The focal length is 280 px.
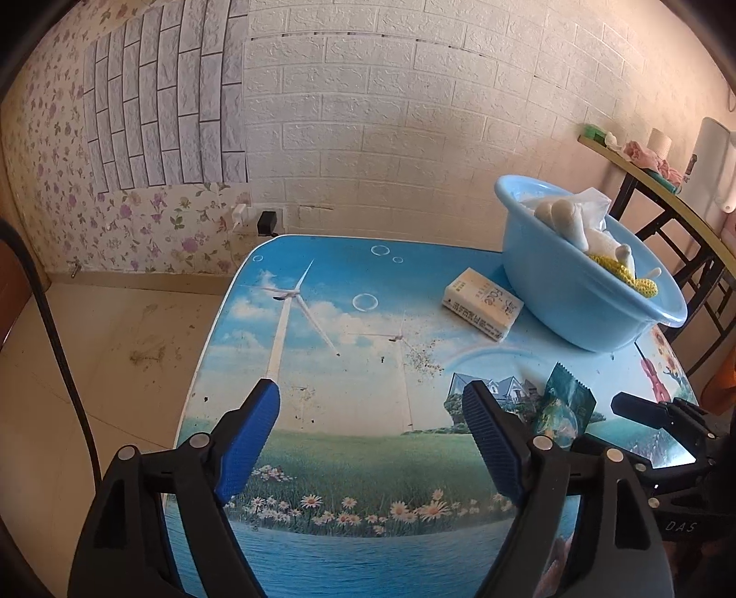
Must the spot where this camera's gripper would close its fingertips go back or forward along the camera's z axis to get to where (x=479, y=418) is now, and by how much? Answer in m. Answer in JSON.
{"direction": "back", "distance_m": 0.036}

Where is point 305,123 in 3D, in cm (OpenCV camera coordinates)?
(-15.2, -43.5, 55.5)

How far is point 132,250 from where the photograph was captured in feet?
2.57

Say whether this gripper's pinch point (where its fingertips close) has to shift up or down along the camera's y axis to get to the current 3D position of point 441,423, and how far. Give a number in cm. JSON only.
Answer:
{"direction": "down", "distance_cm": 3.8}

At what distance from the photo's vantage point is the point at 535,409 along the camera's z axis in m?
0.17

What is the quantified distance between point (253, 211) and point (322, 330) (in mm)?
659

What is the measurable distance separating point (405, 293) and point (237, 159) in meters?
0.64

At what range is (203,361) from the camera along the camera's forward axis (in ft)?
0.58

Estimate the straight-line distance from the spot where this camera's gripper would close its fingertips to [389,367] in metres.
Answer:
0.06

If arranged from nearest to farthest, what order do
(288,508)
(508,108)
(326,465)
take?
(288,508) → (326,465) → (508,108)

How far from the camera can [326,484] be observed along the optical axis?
13.1 cm

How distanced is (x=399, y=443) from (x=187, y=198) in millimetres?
866

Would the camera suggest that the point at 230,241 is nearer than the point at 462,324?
No

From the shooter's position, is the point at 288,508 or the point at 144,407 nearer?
the point at 288,508

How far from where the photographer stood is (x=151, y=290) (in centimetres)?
91.9

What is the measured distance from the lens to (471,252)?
0.31 m

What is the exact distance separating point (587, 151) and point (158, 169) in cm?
125.1

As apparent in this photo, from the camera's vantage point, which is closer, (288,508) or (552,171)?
(288,508)

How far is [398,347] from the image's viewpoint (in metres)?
0.20

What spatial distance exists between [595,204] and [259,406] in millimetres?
263

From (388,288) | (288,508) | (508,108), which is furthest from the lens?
(508,108)

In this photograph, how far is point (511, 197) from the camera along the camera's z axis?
20.5 cm

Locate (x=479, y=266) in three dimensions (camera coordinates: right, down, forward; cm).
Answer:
(12.1, -4.6, 29.3)

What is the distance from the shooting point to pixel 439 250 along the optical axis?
30.7 centimetres

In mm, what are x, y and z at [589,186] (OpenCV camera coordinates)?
(675, -371, 613)

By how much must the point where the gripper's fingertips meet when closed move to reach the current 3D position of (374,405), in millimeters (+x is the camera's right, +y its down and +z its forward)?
(3, 26, 39)

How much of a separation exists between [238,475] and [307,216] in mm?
752
